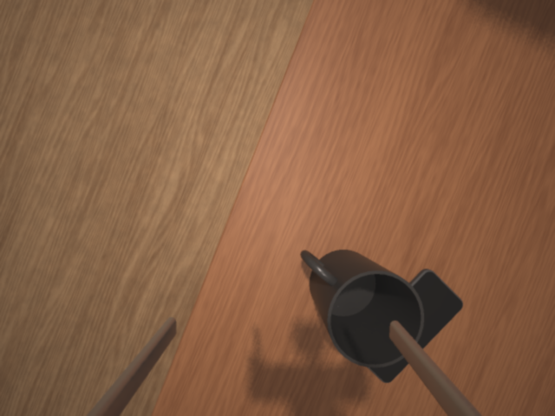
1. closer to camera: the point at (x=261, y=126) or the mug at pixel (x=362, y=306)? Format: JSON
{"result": "mug at pixel (x=362, y=306)"}
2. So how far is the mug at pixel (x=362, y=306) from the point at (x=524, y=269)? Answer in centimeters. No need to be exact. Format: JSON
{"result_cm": 23}
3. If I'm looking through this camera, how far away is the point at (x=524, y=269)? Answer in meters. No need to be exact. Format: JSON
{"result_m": 0.31}
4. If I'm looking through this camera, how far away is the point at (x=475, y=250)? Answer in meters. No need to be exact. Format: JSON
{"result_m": 0.31}
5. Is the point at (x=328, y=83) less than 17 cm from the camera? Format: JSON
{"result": false}
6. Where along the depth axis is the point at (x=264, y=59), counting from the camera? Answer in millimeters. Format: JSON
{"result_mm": 906}
